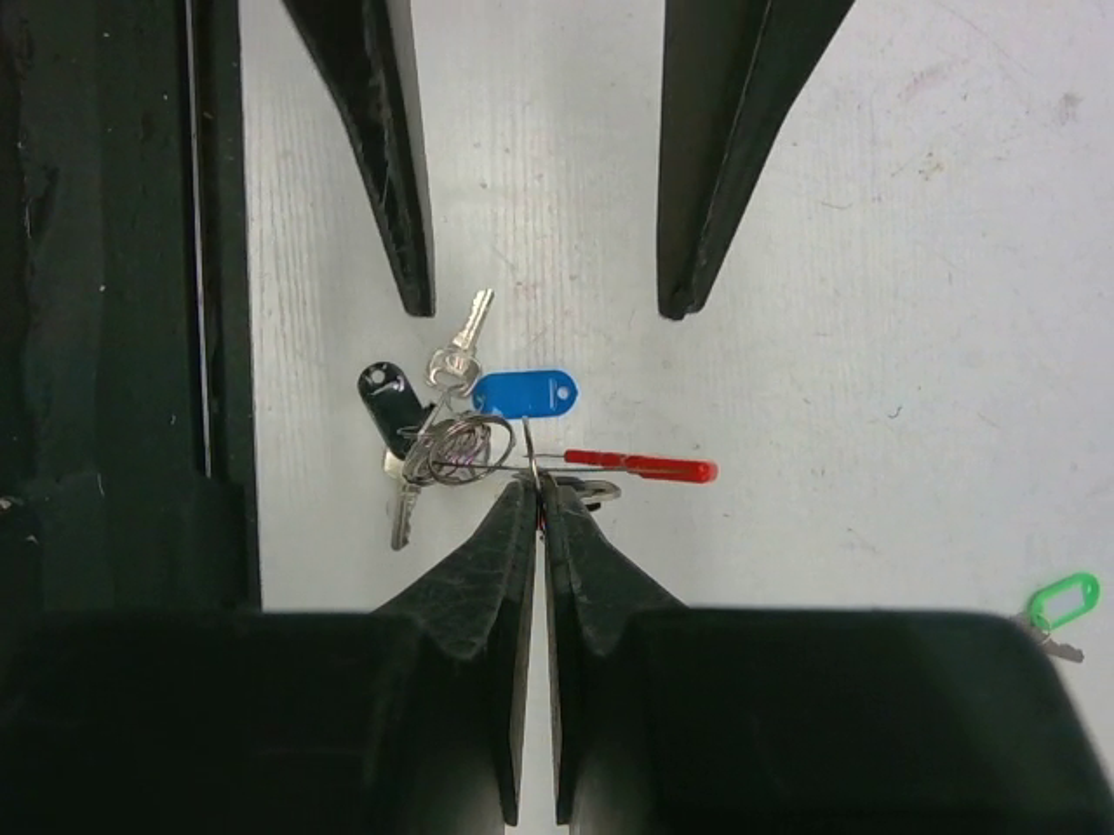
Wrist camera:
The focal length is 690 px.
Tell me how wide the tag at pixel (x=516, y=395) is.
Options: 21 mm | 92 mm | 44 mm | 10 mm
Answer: 21 mm
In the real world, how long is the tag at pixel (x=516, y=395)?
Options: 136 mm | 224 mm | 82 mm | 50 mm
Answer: 50 mm
